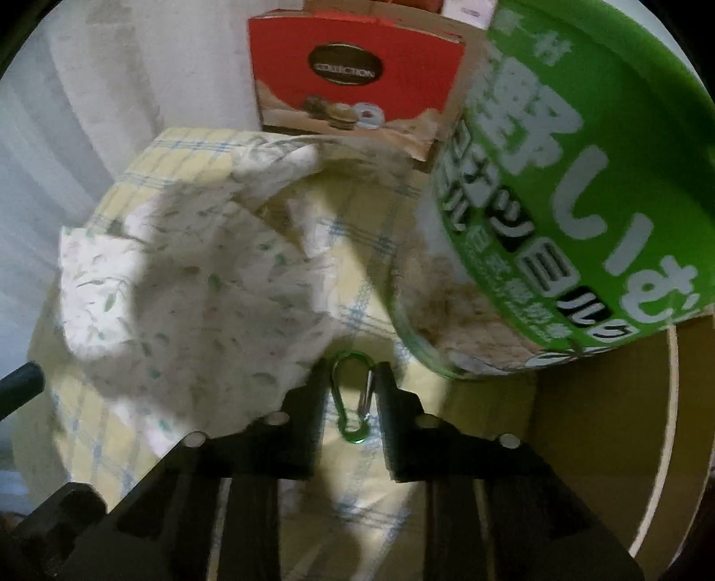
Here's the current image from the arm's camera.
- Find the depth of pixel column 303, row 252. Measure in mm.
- 131 millimetres
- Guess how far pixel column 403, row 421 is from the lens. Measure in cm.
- 7.8 centimetres
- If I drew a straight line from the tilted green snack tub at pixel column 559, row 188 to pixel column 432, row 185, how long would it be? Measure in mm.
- 44 millimetres
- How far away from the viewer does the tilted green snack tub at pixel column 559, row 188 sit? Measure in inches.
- 1.2 inches
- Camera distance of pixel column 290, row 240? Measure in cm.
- 13.4 centimetres
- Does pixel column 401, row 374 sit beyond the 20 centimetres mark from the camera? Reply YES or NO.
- NO
